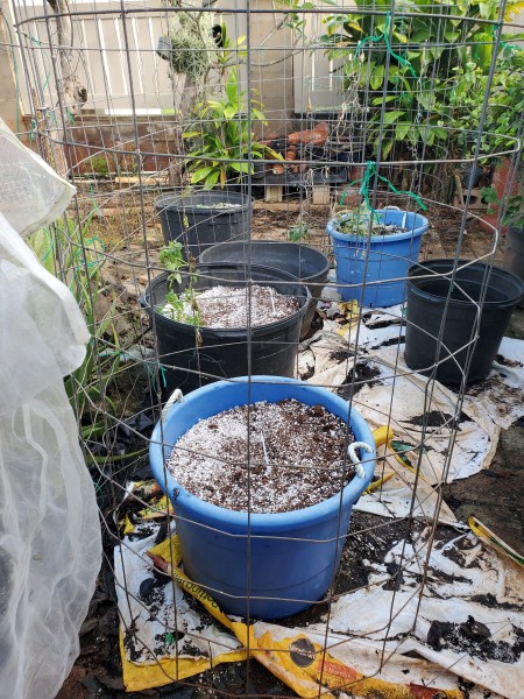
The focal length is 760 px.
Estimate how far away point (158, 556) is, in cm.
177.6
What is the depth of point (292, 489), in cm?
165.7
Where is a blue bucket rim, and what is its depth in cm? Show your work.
Position in the image: (261, 517)
Edges: (151, 466), (373, 466)
Span in pixels = 373 − 151 = 222 px
Physical span ≈ 43.7 cm
Distance from the camera = focal length × physical span ÷ span in pixels = 760 × 43.7 ÷ 222 = 149.6 cm
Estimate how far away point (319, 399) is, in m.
1.861
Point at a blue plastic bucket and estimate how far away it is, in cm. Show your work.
Position in the image: (259, 539)
Edges: (235, 381), (277, 616)
Span in pixels = √((277 − 235)² + (616 − 381)²) = 239 px
Physical span ≈ 50.1 cm
Distance from the camera = focal length × physical span ÷ span in pixels = 760 × 50.1 ÷ 239 = 159.3 cm
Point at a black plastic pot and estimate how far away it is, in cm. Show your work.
Position in the image: (225, 344)
Edges: (157, 343), (302, 319)
Span in pixels = √((302 − 157)² + (343 − 319)²) = 147 px
Physical span ≈ 41.6 cm
Distance from the camera = focal length × physical span ÷ span in pixels = 760 × 41.6 ÷ 147 = 215.1 cm
